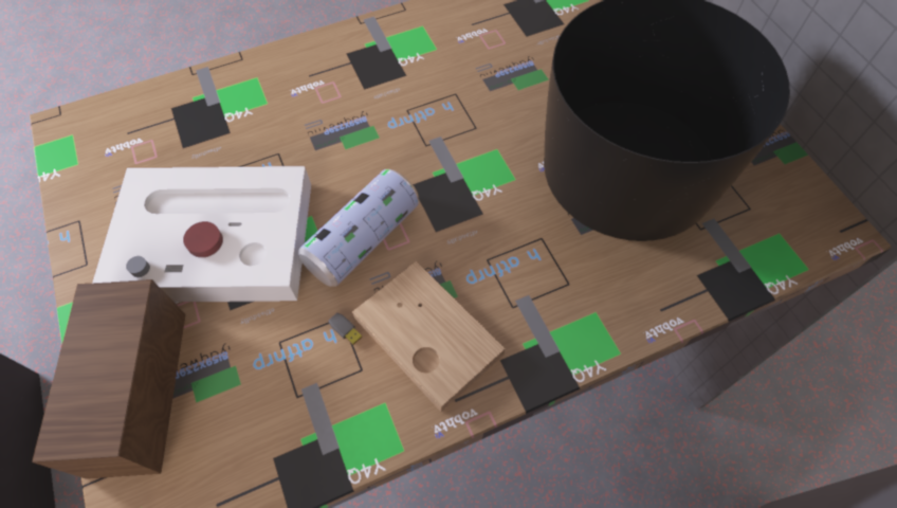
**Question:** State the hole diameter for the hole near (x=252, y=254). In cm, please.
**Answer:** 3

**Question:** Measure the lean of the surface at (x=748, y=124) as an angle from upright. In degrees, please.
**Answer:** 4

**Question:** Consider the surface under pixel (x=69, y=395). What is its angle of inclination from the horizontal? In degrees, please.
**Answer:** 0

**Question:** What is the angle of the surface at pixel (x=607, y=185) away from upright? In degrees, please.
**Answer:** 4

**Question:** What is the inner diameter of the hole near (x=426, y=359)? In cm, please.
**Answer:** 3

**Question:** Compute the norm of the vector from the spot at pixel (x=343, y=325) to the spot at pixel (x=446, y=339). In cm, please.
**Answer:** 11

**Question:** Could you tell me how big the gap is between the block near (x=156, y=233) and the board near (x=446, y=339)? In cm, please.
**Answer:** 6

